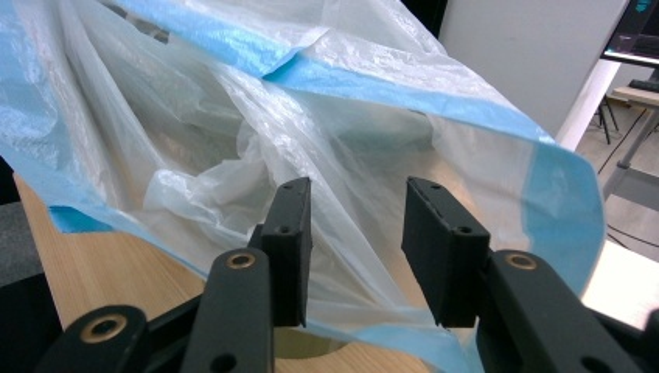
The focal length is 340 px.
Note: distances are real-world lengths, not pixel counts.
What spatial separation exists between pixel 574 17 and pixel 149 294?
1.847 m

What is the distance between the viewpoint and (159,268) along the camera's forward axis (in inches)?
12.78

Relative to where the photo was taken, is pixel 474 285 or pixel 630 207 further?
pixel 630 207

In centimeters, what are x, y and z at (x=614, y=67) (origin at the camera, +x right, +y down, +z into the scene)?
(150.4, -62.3, 176.5)

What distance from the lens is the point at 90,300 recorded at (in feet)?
0.932

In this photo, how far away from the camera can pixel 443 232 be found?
0.246 ft

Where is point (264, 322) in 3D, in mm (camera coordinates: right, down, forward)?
(-10, 21, 52)

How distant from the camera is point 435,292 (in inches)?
3.09

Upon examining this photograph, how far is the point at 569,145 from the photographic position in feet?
6.345

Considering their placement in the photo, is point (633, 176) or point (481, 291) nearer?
point (481, 291)

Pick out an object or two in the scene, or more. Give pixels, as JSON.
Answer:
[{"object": "bag film", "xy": [233, 101]}]

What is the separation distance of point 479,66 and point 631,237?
47.12 inches

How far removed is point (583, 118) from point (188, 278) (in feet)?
7.263

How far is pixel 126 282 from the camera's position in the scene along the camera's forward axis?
0.306 meters

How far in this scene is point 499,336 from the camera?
64mm

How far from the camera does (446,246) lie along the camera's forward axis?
0.074 m

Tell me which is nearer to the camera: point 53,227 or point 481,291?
point 481,291

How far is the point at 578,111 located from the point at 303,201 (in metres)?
2.063
